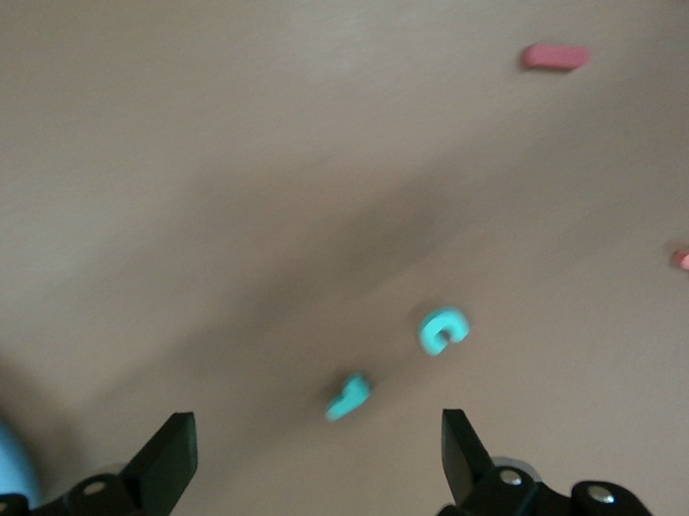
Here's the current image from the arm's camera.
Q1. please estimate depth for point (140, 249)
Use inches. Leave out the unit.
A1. 8.5

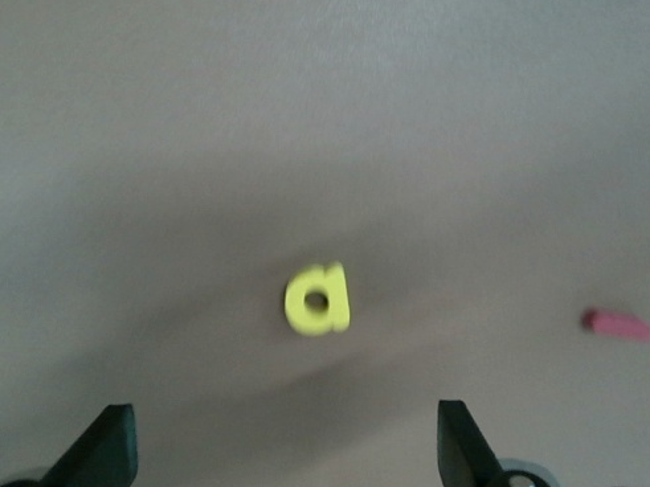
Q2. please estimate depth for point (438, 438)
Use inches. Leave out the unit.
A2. 5.9

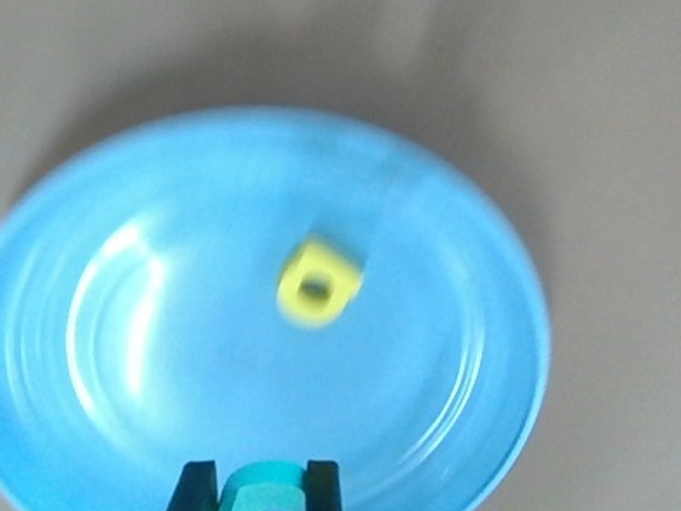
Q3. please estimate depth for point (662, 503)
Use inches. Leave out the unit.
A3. 12.1

